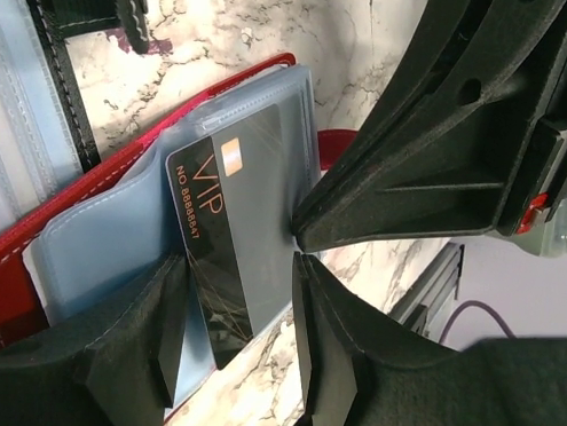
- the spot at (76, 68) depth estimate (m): 0.113
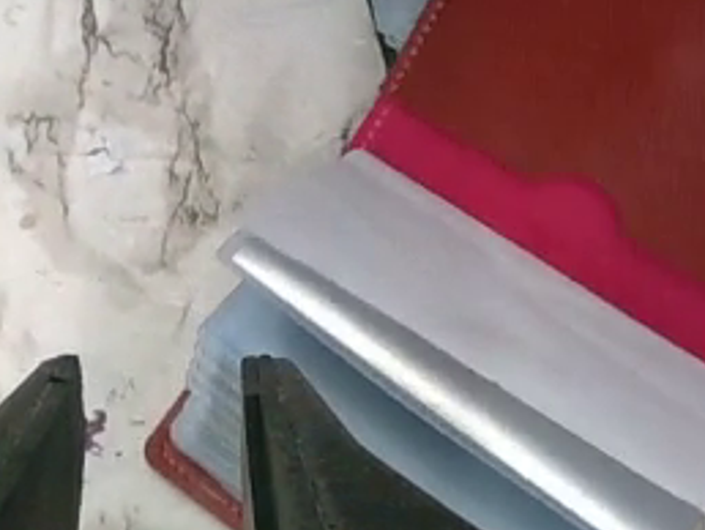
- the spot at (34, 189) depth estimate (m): 0.261
